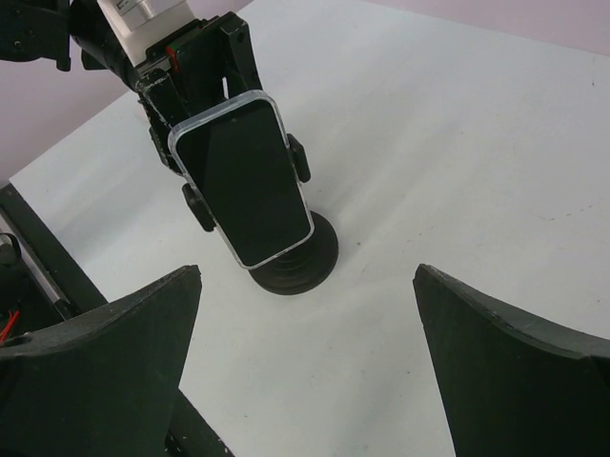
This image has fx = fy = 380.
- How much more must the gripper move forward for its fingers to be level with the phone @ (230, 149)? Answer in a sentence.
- For the fingertips to be even with the phone @ (230, 149), the arm must advance 123 millimeters.
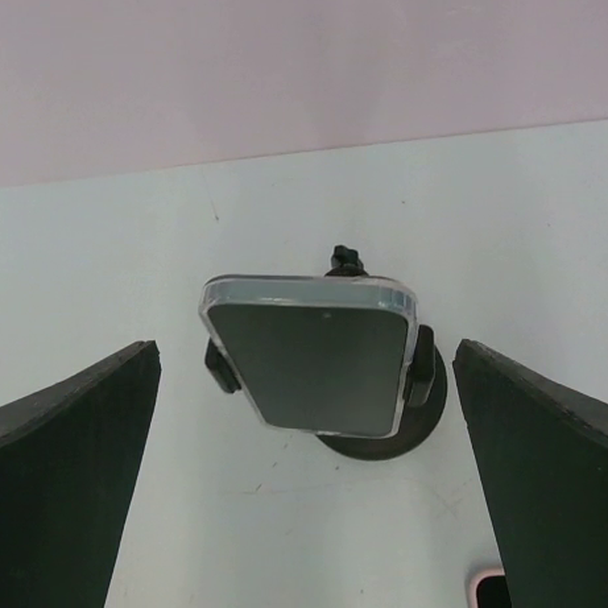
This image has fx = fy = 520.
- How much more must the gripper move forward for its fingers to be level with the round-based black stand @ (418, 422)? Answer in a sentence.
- For the fingertips to be even with the round-based black stand @ (418, 422), the arm must advance 77 millimeters.
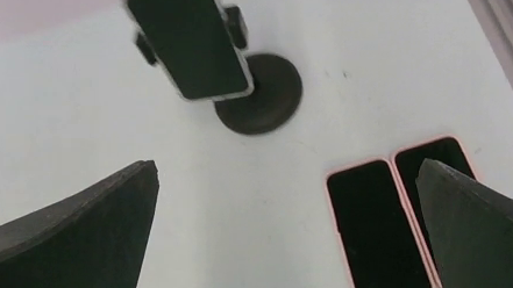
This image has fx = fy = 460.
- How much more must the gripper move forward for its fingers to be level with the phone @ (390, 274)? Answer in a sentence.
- For the fingertips to be even with the phone @ (390, 274), the arm must advance 74 millimeters.
